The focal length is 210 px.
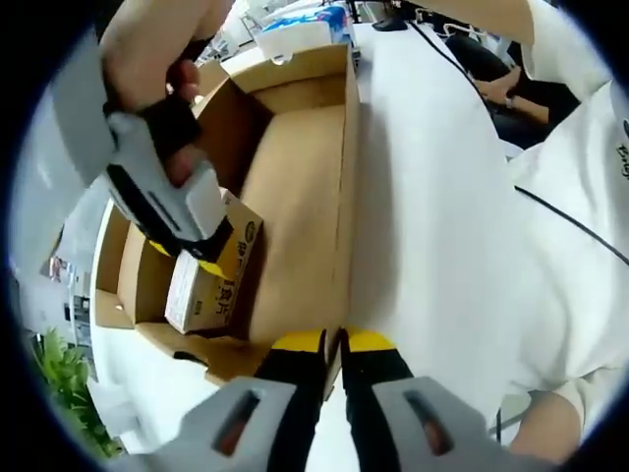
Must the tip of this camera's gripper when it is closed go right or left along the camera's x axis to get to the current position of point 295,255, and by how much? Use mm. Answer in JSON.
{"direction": "left", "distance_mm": 27}

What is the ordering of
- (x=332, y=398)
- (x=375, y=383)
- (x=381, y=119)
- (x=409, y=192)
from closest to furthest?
(x=375, y=383), (x=332, y=398), (x=409, y=192), (x=381, y=119)

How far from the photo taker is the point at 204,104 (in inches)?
6.37

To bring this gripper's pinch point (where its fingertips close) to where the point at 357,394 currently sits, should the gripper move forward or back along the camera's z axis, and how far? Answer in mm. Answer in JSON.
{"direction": "back", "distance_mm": 68}

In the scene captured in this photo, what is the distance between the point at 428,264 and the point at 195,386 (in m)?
0.301

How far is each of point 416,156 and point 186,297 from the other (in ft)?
0.785

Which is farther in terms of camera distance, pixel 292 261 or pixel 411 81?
pixel 411 81

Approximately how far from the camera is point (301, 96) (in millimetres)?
214

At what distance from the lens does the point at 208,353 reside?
102mm

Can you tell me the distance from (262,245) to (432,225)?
0.514 feet

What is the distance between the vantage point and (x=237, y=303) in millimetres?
180

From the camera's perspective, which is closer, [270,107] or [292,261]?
[292,261]

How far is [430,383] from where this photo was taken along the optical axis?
5.3 cm

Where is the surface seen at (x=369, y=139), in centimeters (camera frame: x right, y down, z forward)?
(4.4, -10.8, 20.4)

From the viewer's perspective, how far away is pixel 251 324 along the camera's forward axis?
171 mm

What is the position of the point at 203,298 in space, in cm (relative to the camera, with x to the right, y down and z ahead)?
(-9.8, 4.6, 13.6)

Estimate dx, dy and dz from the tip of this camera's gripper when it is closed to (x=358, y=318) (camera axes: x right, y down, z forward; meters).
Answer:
(0.026, 0.013, 0.033)

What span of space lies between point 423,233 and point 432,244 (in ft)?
0.042

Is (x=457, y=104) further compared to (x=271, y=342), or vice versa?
(x=457, y=104)

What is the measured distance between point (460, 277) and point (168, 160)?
20.3 cm

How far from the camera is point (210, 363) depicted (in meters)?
0.091

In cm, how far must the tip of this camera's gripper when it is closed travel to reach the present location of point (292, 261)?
7.0

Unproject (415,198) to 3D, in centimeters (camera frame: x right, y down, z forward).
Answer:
(7.8, -3.7, 17.4)

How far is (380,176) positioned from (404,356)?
0.162 m

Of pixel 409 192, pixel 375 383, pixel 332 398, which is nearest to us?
pixel 375 383

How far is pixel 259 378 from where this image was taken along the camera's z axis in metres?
0.061

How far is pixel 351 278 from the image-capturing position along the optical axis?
6.48 inches
